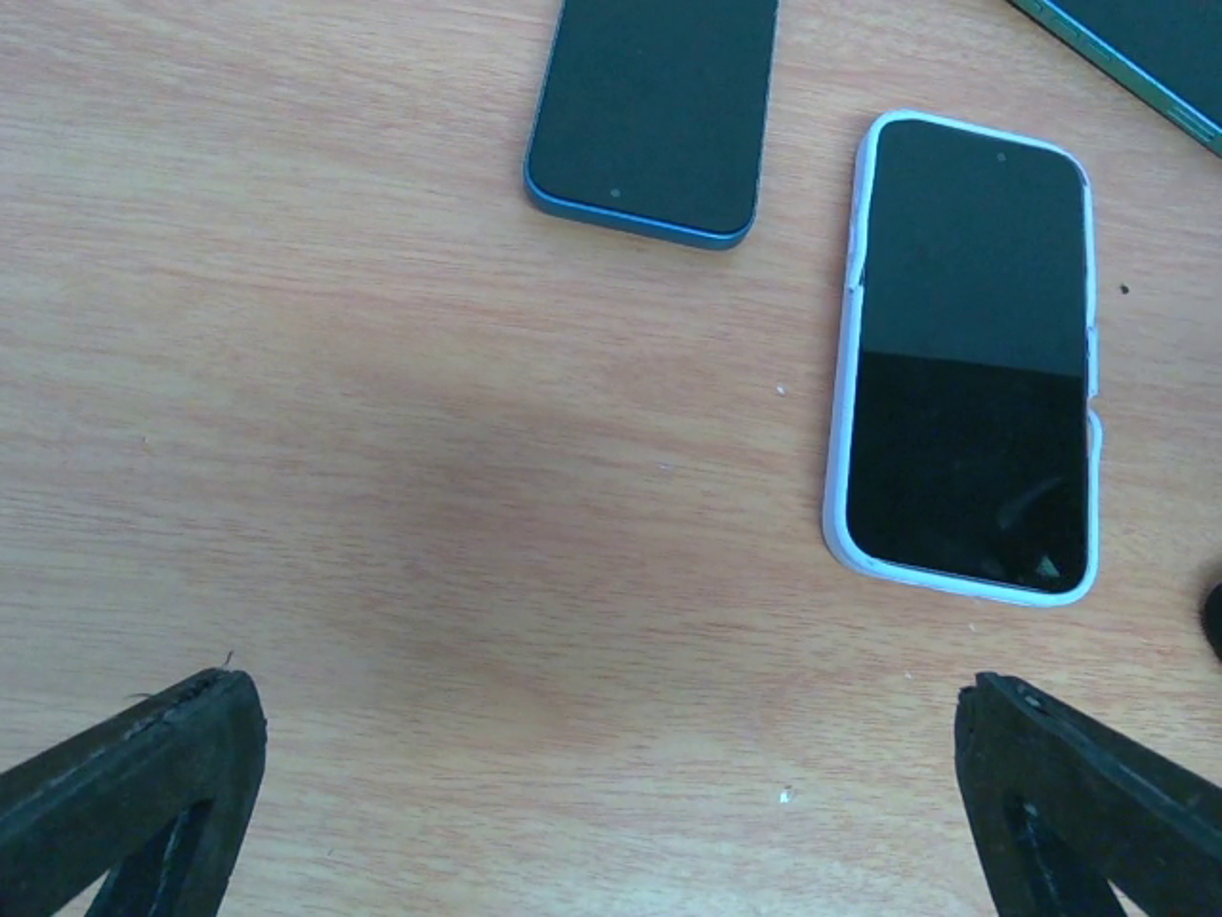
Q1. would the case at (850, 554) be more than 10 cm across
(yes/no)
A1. No.

